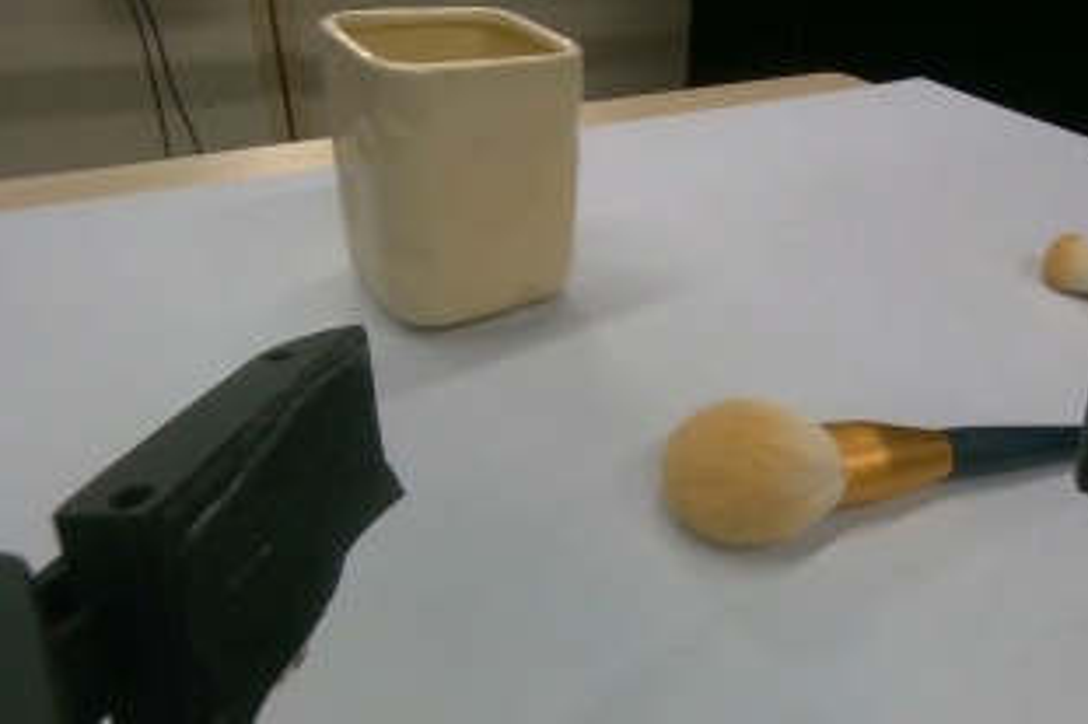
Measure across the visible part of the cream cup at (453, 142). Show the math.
True size ≈ 13.5 cm
Edges: (453, 8), (453, 327)
Size in the image = 327 − 8 = 319 px
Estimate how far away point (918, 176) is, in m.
0.514
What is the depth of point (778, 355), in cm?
32.1
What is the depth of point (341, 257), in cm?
35.3
